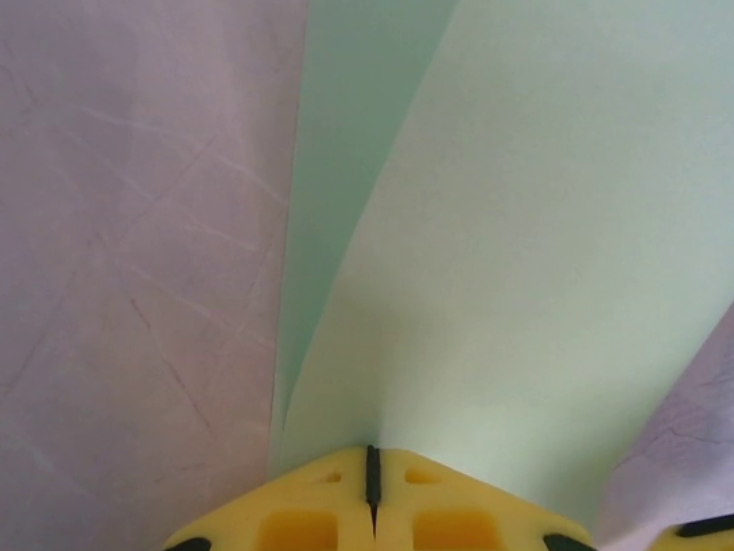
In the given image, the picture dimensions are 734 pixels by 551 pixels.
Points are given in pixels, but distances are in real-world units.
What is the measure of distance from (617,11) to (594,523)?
0.13 metres

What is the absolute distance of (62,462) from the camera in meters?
0.07

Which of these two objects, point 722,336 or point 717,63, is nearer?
point 717,63

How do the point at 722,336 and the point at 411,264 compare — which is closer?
the point at 411,264

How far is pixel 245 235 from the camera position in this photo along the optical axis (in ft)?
0.23

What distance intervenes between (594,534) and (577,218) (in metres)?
0.10

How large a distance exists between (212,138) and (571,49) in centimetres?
6.7

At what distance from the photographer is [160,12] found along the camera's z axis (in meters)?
0.06

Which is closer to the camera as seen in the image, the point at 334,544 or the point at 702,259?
the point at 334,544

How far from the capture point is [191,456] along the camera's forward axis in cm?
7.5

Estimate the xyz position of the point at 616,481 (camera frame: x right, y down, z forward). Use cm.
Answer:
(7.2, 5.9, 15.0)

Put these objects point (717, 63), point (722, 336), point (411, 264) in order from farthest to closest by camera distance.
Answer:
point (722, 336)
point (717, 63)
point (411, 264)

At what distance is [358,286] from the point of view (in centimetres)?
8.3

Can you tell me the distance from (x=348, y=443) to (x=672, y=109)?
10.1cm

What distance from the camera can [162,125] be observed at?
0.06 metres

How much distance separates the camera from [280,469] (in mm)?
84

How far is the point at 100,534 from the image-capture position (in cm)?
7.0

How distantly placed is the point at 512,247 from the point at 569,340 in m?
0.03

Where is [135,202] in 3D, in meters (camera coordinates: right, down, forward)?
(-0.028, -0.009, 0.063)

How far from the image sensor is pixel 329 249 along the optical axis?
0.08 metres

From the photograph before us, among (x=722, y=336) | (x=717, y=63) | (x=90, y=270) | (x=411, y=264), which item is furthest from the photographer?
(x=722, y=336)

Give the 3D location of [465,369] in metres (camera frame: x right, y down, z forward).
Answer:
(0.019, 0.018, 0.100)
